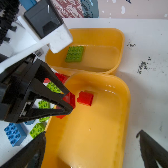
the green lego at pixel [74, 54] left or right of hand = left
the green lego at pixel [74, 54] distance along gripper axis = 30.7 centimetres
